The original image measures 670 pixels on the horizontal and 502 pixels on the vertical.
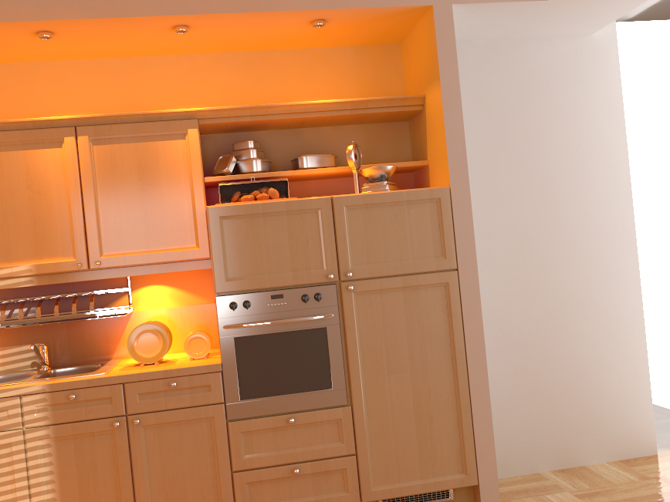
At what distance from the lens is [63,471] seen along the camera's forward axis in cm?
308

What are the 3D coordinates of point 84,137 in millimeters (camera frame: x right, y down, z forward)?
(-1240, -561, 3373)

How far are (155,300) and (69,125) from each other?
1.02 meters

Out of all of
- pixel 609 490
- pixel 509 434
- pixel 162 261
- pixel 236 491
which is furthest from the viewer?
pixel 509 434

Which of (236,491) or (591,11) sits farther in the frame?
(591,11)

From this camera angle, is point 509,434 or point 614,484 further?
point 509,434

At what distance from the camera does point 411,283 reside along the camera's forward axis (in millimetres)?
3364

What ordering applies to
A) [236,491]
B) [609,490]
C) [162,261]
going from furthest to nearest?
[609,490] > [162,261] > [236,491]

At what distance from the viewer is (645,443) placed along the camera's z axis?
421 centimetres

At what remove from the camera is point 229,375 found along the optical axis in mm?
3209

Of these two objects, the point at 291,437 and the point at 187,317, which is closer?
the point at 291,437

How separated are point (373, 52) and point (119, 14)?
147 centimetres

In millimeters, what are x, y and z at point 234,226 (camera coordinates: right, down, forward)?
(-477, -117, 3233)

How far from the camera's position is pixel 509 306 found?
408 cm

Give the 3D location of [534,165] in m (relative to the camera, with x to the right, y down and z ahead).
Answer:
(1.20, -0.51, 4.13)

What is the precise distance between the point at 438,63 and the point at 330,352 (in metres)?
1.52

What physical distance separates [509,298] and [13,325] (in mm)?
2736

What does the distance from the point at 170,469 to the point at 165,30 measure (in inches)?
83.5

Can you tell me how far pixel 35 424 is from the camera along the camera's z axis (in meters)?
3.05

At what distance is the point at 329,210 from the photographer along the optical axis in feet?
10.8

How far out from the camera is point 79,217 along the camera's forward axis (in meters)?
3.36

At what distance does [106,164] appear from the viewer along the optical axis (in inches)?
134

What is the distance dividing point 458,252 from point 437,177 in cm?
44
